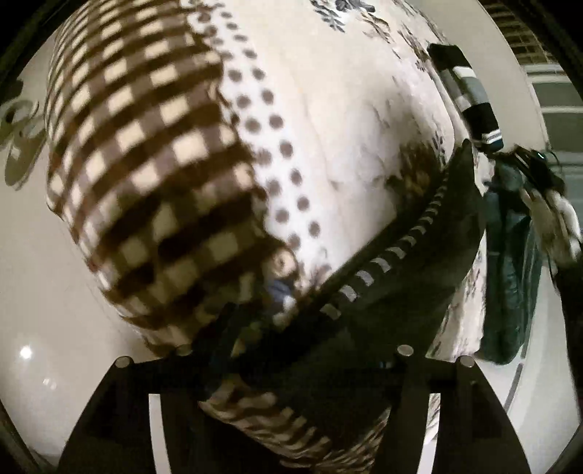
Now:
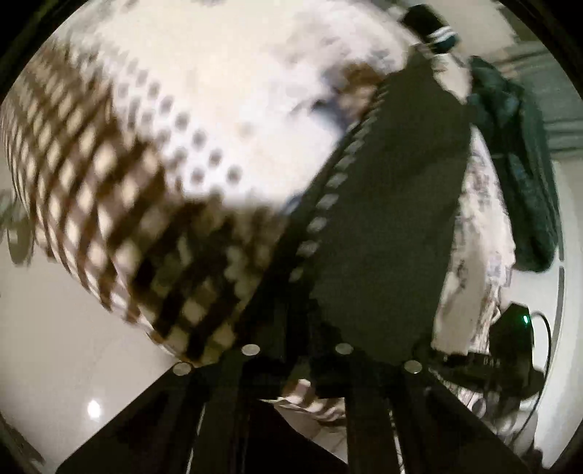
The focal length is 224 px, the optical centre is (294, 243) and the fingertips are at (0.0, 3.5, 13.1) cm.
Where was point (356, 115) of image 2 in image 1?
[413, 200]
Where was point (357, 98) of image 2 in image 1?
[415, 184]
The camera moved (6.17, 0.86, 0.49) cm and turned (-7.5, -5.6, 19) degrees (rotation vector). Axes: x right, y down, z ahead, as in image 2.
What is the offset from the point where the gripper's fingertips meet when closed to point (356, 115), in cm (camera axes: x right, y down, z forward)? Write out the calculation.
In image 1: (413, 200)
Lens distortion: too large to triangulate
Depth ≈ 19.4 cm
Right of the camera ≈ 6.4 cm
Down from the camera ≈ -13.0 cm
From the fingertips = (right, down, depth) - fingertips = (6.4, -13.0, 19.4) - (0.0, 3.5, 13.1) = (6.4, -16.5, 6.3) cm
Between the fingers? no
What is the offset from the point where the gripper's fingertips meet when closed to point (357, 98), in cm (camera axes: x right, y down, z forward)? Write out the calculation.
In image 1: (415, 184)
Lens distortion: too large to triangulate
Depth ≈ 19.6 cm
Right of the camera ≈ 6.8 cm
Down from the camera ≈ -15.4 cm
From the fingertips = (right, down, depth) - fingertips = (6.8, -15.4, 19.6) - (0.0, 3.5, 13.1) = (6.8, -18.9, 6.5) cm
Between the fingers? no
